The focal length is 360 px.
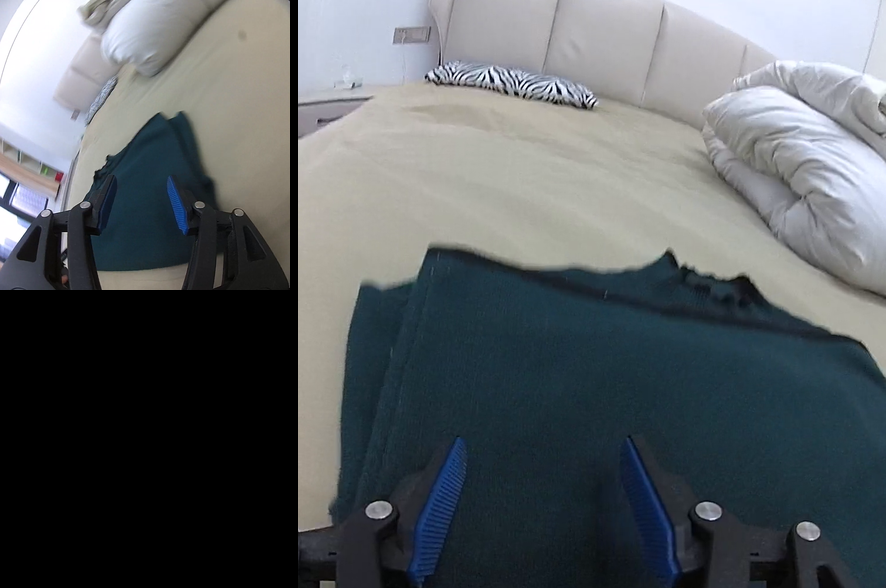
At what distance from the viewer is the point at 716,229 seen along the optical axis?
47.9cm

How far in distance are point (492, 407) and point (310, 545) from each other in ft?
0.319

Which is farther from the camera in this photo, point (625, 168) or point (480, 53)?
point (480, 53)

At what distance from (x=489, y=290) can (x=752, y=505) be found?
7.07 inches

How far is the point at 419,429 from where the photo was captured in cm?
12.3

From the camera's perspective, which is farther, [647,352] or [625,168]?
[625,168]

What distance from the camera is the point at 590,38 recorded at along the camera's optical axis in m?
1.368

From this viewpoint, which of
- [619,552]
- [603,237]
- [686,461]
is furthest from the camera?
[603,237]

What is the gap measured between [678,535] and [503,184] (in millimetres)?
370

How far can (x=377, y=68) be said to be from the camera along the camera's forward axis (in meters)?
1.379

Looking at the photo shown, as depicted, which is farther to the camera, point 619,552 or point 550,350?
point 550,350

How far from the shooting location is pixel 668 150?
0.924 m

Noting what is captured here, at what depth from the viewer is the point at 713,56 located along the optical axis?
1429 mm

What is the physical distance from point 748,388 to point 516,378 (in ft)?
0.449

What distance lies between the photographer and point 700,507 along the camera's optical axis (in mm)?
73

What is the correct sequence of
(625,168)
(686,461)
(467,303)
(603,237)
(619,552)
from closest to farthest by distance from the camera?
(619,552), (686,461), (467,303), (603,237), (625,168)

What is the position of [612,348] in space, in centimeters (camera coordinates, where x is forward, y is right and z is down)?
(19.0, 1.1, 2.9)

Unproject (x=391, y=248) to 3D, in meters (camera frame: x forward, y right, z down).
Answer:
(0.235, -0.145, -0.038)

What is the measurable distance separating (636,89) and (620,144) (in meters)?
0.979

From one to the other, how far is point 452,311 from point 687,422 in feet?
0.436

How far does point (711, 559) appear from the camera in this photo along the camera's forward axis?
0.181 ft

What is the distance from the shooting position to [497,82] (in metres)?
1.105

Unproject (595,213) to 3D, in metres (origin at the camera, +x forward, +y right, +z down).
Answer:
(0.374, 0.006, -0.085)
